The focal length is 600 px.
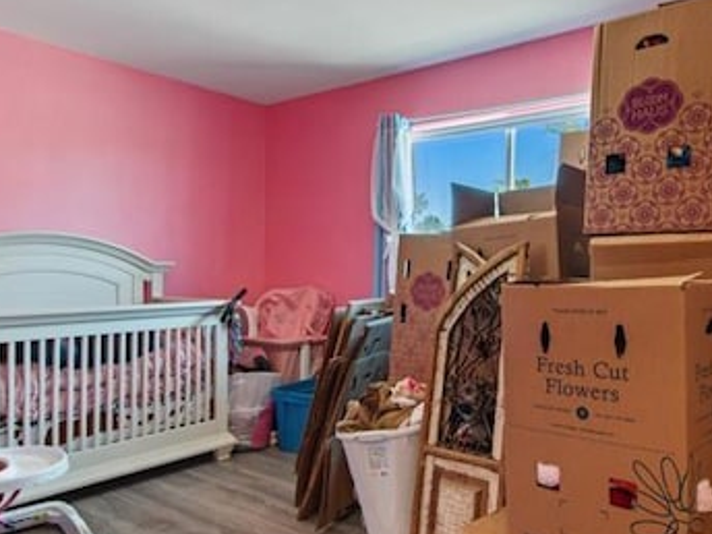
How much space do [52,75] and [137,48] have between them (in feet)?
1.70

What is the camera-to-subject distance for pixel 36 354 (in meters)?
2.94

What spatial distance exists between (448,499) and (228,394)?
2.16 m

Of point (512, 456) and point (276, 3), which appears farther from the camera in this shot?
point (276, 3)

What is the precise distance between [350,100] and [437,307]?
234cm

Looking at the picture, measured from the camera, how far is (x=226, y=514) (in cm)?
279

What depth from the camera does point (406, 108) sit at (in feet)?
13.4

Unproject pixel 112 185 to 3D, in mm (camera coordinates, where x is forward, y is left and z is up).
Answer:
(4055, 1571, 531)

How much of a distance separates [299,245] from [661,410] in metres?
3.83

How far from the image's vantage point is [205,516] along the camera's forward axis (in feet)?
9.09

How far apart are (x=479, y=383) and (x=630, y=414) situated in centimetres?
90

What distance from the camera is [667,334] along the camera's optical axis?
1.06 m

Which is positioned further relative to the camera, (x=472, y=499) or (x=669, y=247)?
(x=472, y=499)

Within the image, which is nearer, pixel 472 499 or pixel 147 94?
pixel 472 499

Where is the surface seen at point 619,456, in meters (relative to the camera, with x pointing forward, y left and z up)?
(1.11, -0.50, -0.36)

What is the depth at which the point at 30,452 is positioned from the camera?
99.7 inches

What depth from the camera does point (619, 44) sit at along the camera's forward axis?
60.4 inches

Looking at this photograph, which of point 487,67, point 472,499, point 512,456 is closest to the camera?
point 512,456

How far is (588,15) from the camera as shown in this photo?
3061mm

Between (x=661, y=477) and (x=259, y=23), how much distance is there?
303cm

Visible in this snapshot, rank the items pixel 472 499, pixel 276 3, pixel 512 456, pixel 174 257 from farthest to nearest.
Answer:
1. pixel 174 257
2. pixel 276 3
3. pixel 472 499
4. pixel 512 456

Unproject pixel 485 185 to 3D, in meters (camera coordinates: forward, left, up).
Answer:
(3.79, -0.83, 0.52)

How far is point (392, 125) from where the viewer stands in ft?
13.1
